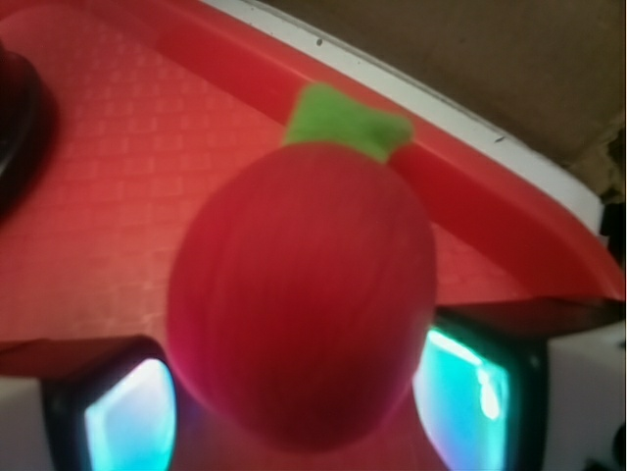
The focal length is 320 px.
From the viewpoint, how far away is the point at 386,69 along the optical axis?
14.3cm

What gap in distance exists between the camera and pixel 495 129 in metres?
0.13

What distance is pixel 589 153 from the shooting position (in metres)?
0.12
